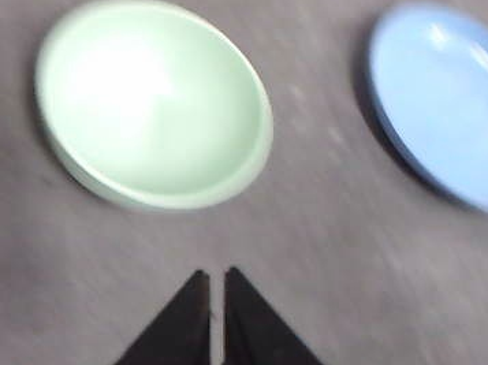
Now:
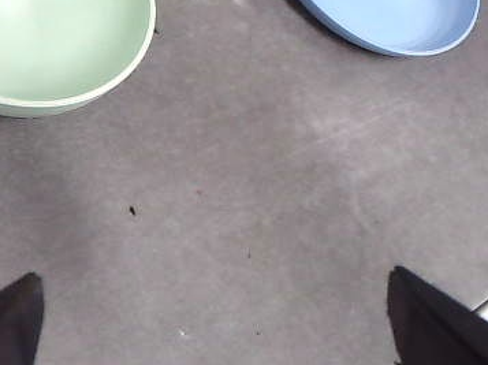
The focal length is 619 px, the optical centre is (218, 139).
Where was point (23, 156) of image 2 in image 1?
[124, 244]
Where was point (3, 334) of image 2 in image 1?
on the gripper
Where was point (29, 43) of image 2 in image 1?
[146, 143]
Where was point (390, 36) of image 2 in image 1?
[474, 189]
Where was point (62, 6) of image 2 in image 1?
[180, 115]
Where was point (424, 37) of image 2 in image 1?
out of view
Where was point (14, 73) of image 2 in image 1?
[129, 168]
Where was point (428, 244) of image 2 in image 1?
out of view
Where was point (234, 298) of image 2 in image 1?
out of view
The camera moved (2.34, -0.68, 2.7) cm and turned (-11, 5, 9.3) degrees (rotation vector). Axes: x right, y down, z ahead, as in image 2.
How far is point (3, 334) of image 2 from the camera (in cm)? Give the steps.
Same point in image 1: it moves with the camera, so can't triangulate
Depth by eye ≈ 10.2 cm
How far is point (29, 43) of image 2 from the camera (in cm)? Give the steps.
Same point in image 1: (146, 143)
Lens distortion: small
Without the rotation = (146, 143) rotated by (11, -5, -9.3) degrees = (81, 39)
Shift in x = 81 − 29 = 52 px
Pixels from centre = 81 − 218 = -137 px
Depth = (focal length × move right − pixels from centre × move ahead) ÷ shift = (619 × 2.34 − (-137) × 2.7) ÷ 52 = (1448.46 − (-369.9)) ÷ 52 = 1818.36 ÷ 52 = 35.0 cm
